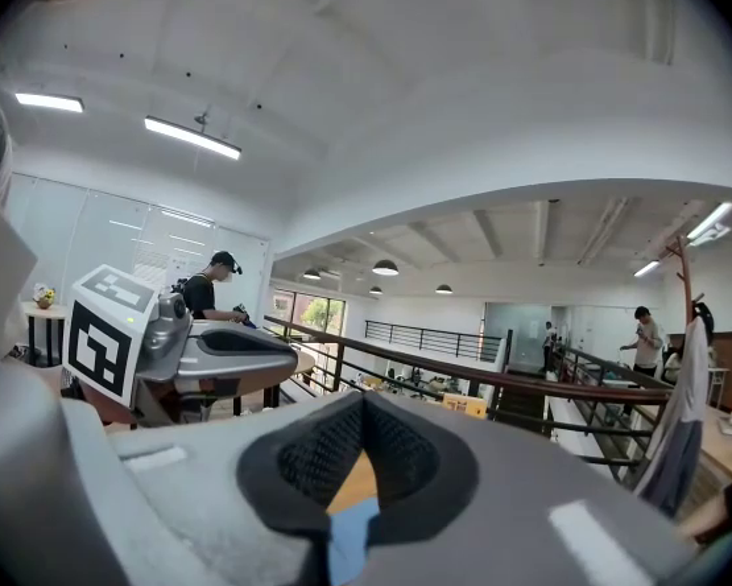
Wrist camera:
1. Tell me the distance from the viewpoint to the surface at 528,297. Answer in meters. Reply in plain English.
Around 4.88 metres.
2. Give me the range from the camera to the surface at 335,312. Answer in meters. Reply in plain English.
7.45 metres.
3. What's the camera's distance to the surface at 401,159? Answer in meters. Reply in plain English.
The depth is 1.77 metres.
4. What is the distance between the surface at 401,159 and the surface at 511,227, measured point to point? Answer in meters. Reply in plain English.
Straight line: 3.87 metres.
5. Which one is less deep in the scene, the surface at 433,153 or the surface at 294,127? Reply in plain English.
The surface at 433,153 is closer to the camera.
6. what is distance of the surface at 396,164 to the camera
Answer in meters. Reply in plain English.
Depth: 1.80 metres.
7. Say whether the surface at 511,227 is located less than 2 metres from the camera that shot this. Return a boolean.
false
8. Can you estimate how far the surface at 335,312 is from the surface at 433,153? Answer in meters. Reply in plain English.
Best guess: 6.49 metres.
